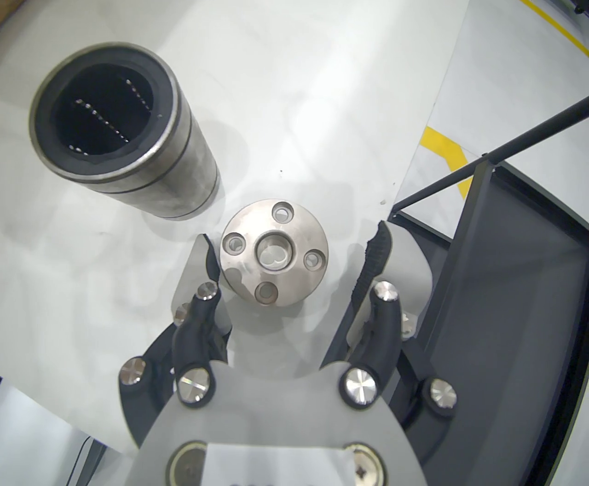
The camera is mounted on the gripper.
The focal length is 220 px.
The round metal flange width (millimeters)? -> The round metal flange: about 54 mm.
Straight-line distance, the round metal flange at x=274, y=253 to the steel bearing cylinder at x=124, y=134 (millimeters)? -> I'd say 91 mm.
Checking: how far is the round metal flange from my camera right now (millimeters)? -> That's 113 mm.
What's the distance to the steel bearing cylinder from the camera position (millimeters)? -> That's 101 mm.
